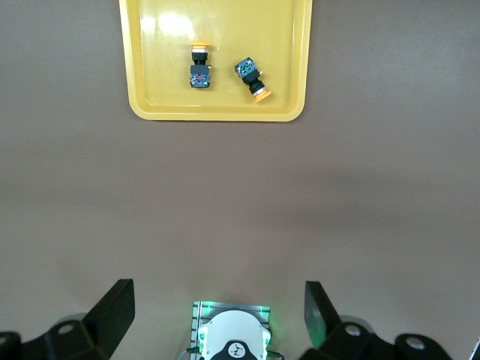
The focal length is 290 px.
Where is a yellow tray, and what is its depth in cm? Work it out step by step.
Position in the image: (218, 112)
Opposite edges: (125, 61), (307, 61)
Apparent size = 307 - 125 = 182 px
Actual size ≈ 33.4 cm
Distance from the camera = focal length × actual size / apparent size = 290 × 33.4 / 182 = 53.2 cm
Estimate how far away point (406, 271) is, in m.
0.696
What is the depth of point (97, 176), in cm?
62.1
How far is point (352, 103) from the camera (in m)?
0.576
